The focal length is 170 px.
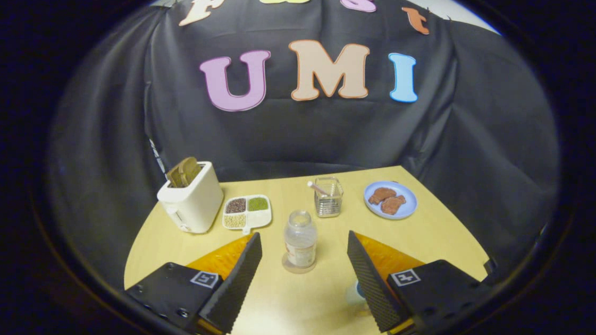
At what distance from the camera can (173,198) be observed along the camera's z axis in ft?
1.155

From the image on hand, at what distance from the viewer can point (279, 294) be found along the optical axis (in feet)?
0.884

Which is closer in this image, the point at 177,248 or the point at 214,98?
the point at 177,248

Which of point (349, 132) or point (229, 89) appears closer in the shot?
point (229, 89)

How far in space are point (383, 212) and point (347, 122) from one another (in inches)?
18.27

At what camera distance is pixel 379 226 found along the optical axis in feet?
1.442

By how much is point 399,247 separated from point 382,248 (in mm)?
374

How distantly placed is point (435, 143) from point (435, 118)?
0.531 feet

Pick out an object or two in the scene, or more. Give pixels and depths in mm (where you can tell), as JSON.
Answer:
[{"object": "blue plate", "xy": [404, 207], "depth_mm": 484}, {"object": "coaster", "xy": [299, 266], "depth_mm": 331}, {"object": "white toaster", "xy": [192, 197], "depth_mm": 383}, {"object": "bottle", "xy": [300, 240], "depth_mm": 276}, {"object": "wooden table", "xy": [305, 311]}, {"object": "white divided dish", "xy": [246, 212], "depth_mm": 508}]

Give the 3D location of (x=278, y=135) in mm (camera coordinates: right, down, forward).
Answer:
(-84, -161, 738)

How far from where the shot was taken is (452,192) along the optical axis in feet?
2.425

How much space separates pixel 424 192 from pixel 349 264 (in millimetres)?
462

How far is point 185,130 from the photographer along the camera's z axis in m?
0.668

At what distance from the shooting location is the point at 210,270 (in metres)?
0.076

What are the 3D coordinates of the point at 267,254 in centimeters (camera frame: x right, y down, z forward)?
(-7.9, 24.7, 37.7)

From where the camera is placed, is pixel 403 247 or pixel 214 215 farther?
pixel 214 215

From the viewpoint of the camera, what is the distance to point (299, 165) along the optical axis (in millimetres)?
826

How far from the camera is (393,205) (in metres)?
0.490
